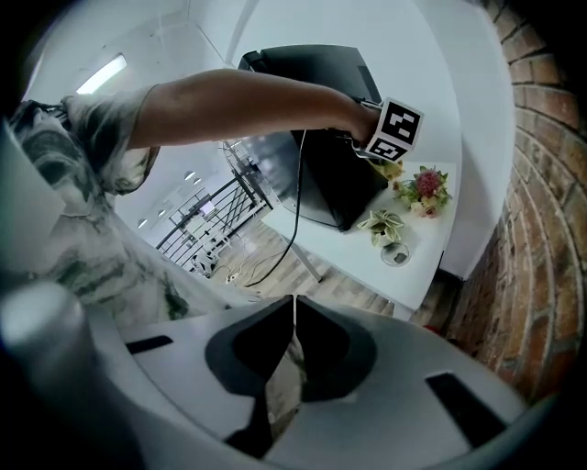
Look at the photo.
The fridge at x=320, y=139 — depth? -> approximately 270 mm
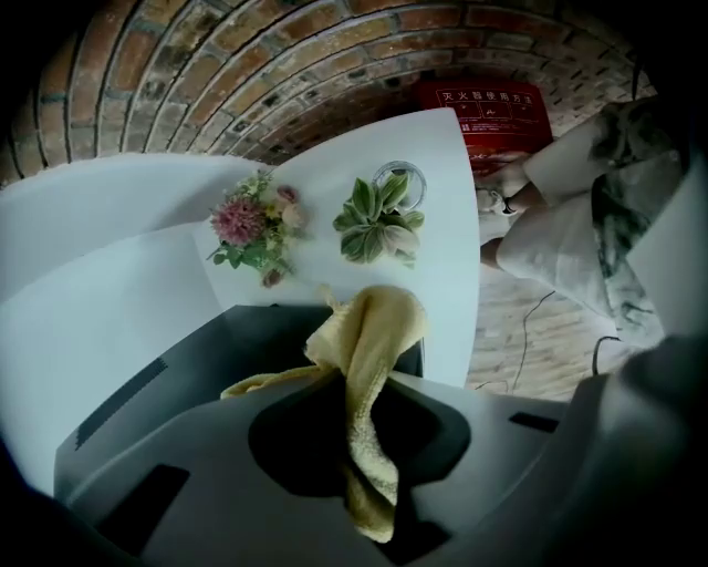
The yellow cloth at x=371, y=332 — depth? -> approximately 94 mm
